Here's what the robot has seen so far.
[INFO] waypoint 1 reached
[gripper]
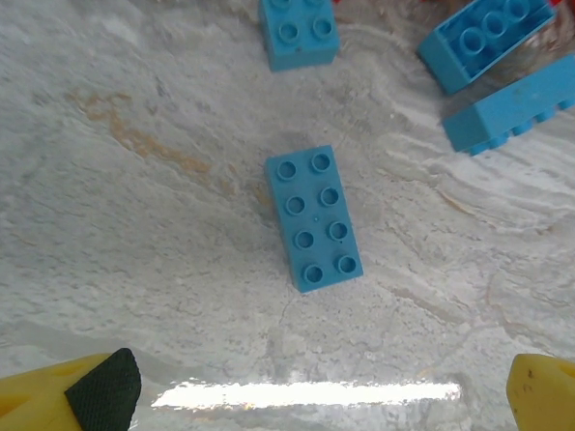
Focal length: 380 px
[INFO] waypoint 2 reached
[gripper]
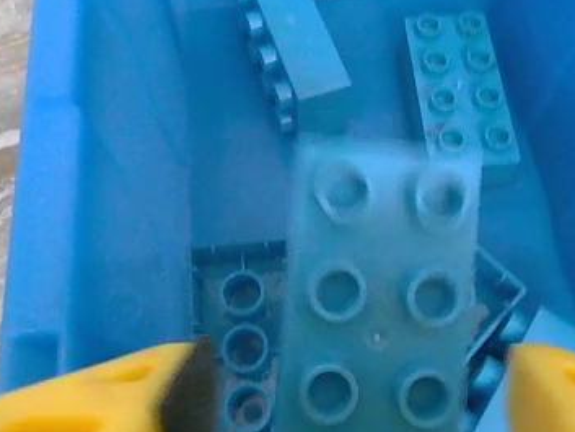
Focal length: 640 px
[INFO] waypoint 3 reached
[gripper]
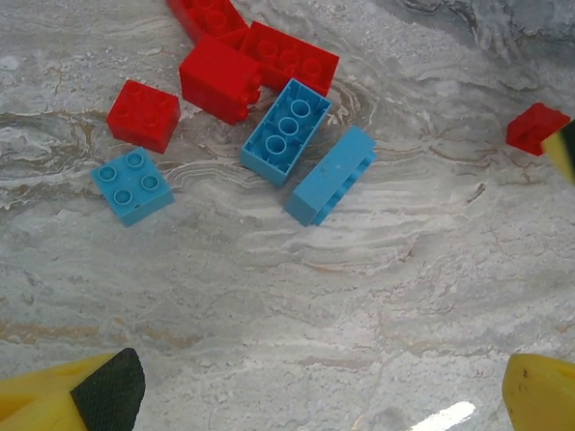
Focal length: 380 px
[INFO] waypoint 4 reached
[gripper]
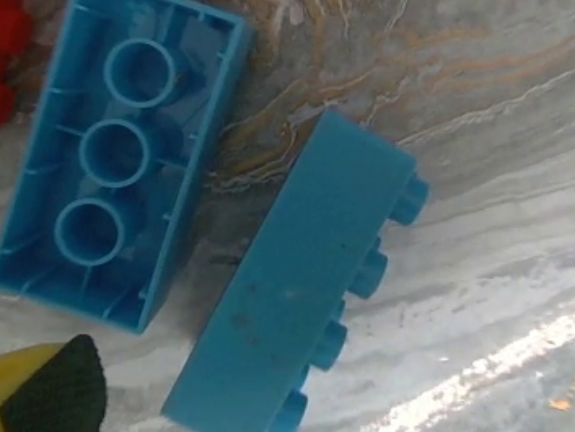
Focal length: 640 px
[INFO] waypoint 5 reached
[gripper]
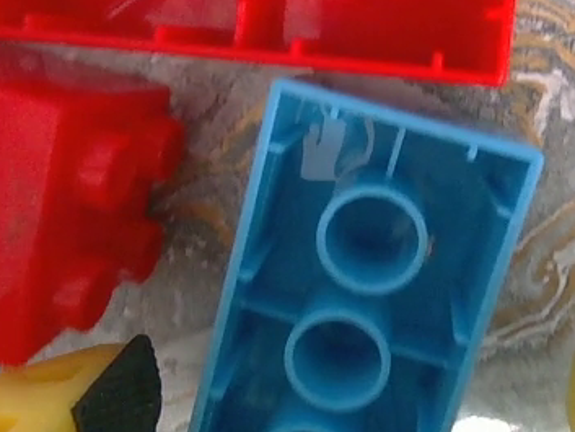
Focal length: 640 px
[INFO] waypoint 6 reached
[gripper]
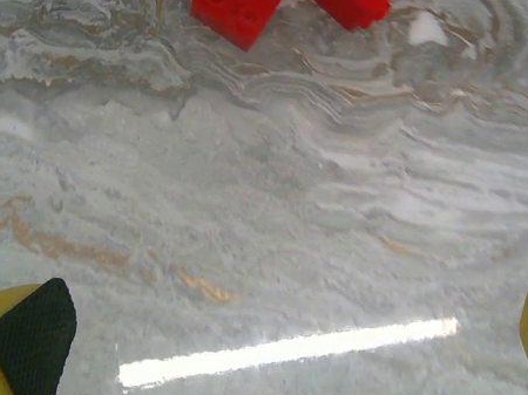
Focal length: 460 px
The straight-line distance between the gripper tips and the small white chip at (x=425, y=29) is 18.5 centimetres.
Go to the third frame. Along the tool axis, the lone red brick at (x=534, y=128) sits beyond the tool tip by 22.8 centimetres.
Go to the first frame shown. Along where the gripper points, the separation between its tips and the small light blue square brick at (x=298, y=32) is 12.3 centimetres.
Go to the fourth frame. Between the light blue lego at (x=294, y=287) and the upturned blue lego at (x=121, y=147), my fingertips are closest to the light blue lego.
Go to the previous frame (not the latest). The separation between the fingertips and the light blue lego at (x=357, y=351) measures 1.0 centimetres.
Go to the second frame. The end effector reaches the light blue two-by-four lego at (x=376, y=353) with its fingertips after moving 0.3 centimetres to the right, 0.1 centimetres up and 0.5 centimetres forward.
